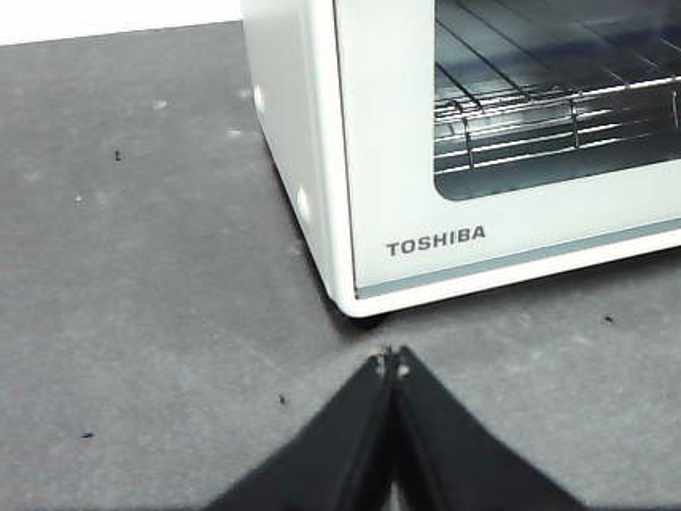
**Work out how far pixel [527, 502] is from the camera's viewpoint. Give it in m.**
0.078 metres.

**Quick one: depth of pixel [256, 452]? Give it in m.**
0.271 metres.

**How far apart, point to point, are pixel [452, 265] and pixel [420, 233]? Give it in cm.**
2.3 centimetres.

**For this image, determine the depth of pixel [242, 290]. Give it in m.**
0.351 metres.

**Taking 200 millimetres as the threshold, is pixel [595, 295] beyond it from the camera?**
Yes.

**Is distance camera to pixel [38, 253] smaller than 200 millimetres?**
No.

